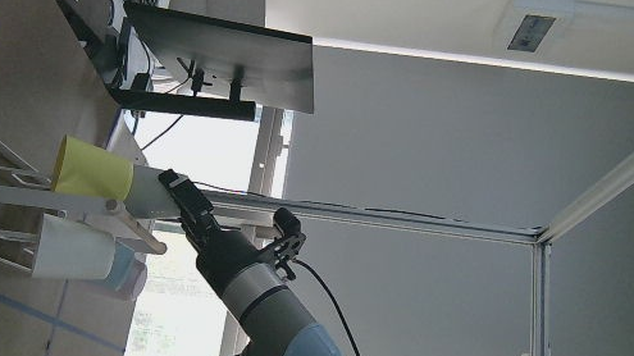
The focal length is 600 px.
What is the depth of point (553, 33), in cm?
250.2
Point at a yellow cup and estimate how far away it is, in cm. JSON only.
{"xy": [87, 170], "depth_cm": 70.5}
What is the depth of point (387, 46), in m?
2.885
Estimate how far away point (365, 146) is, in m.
2.803
